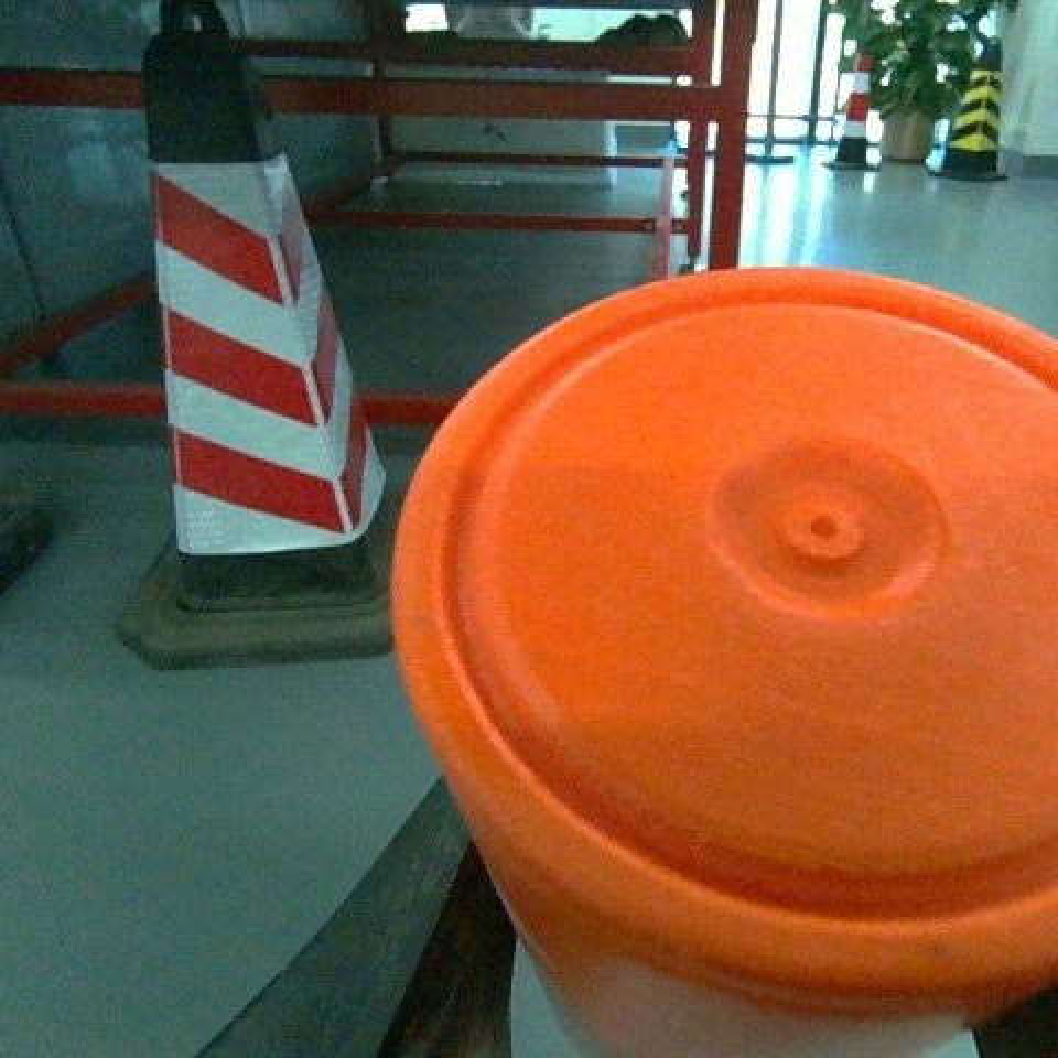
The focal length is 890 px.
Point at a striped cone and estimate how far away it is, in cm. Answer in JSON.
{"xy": [265, 578], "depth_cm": 103.1}
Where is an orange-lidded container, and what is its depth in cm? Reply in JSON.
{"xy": [838, 638], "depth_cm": 6.3}
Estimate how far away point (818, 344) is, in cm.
6.3
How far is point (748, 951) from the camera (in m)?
0.065
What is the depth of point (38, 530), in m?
1.183
